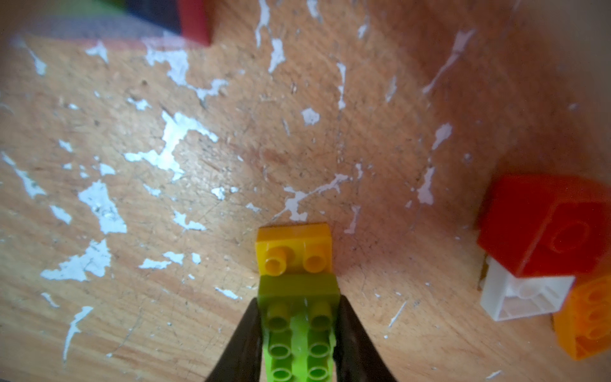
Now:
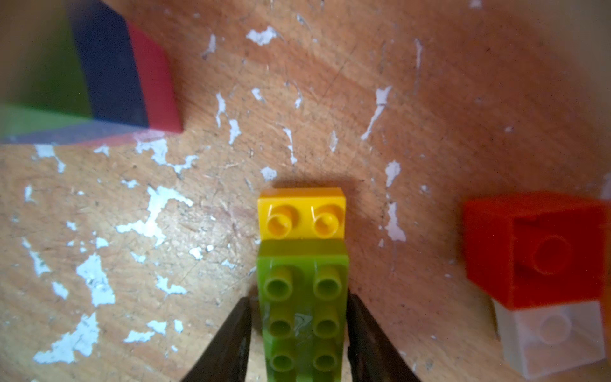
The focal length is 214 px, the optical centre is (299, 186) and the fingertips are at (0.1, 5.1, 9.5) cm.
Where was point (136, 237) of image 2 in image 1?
[148, 168]
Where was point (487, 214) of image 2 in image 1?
[524, 192]
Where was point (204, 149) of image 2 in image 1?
[236, 74]
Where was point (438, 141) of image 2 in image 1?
[499, 107]
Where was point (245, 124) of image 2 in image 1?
[291, 49]
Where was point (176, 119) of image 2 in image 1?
[203, 25]
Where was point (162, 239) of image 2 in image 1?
[179, 174]
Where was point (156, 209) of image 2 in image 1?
[172, 139]
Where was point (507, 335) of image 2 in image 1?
[492, 288]
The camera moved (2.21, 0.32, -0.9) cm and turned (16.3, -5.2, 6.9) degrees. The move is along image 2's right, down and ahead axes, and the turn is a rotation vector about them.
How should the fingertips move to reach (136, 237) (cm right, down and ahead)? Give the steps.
In image 1: (148, 168)
Lens distortion: small
Without the rotation = (148, 168) rotated by (-16.3, 5.2, -6.9) degrees = (174, 246)
Parallax in x = 174 - 136 = 38 px
Pixels from centre = 174 - 299 = -125 px
Depth = (focal length · move right - pixels from centre · move ahead) / parallax = (214 · 2.21 - (-125) · (-0.9)) / 38 = (472.94 - 112.5) / 38 = 360.44 / 38 = 9.5 cm
Right of the camera ≈ -7.3 cm
Down from the camera ≈ 2.1 cm
From the fingertips = (right, down, depth) - fingertips = (-7.3, 2.1, 9.5) - (0.1, 5.1, 9.5) = (-7.4, -3.0, 0.0) cm
Would the fingertips close on that exact spot? no
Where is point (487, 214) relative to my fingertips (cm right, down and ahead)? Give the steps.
In image 1: (524, 192)
Lens distortion: small
Without the rotation = (524, 192) rotated by (-16.3, 5.2, -6.9) degrees = (581, 226)
Parallax in x = 581 - 487 = 94 px
Pixels from centre = 581 - 299 = 282 px
Depth = (focal length · move right - pixels from centre · move ahead) / parallax = (214 · 2.21 - 282 · (-0.9)) / 94 = (472.94 - (-253.8)) / 94 = 726.74 / 94 = 7.7 cm
Right of the camera = (x - centre x) · depth / focal length = (487 - 299) · 7.7 / 214 = 6.8 cm
Down from the camera = (y - centre y) · depth / focal length = (214 - 186) · 7.7 / 214 = 1.0 cm
From the fingertips = (right, down, depth) - fingertips = (6.8, 1.0, 7.7) - (0.1, 5.1, 9.5) = (6.7, -4.1, -1.8) cm
Would the fingertips close on that exact spot? no
